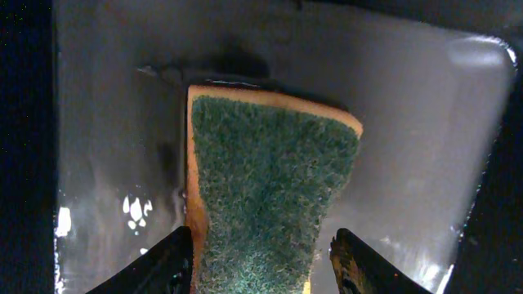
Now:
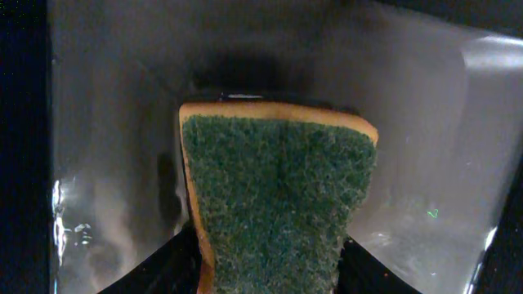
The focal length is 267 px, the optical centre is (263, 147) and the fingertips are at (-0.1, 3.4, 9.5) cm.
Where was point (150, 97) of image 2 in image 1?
[146, 91]
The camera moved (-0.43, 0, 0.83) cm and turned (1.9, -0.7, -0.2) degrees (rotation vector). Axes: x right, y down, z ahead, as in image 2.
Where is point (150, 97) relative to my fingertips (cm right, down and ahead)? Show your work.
Match in image 1: (146, 91)
Lens distortion: small
Without the rotation = (146, 91) rotated by (-1.9, 0.7, 0.2) degrees = (151, 100)
Shift in y = 100 - 97 = 3 px, too small to triangulate
Estimated depth: about 8.7 cm
Right of the camera = (x - centre x) * depth / focal length = (150 - 263) * 8.7 / 267 = -3.7 cm
Down from the camera = (y - centre y) * depth / focal length = (97 - 147) * 8.7 / 267 = -1.6 cm
From the fingertips = (right, down, depth) - fingertips = (-3.7, -1.6, 8.7) - (-0.1, 3.4, 9.5) = (-3.6, -5.0, -0.8) cm
Is that point where the fingertips would close? no
